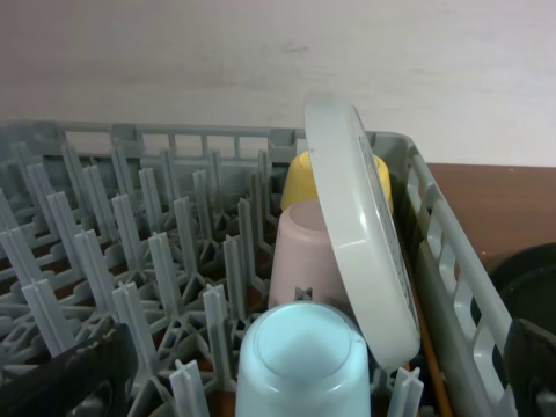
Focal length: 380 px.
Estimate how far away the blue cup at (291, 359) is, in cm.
16.8
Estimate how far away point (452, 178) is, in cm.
57.8
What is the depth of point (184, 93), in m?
0.573
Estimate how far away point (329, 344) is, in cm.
16.9
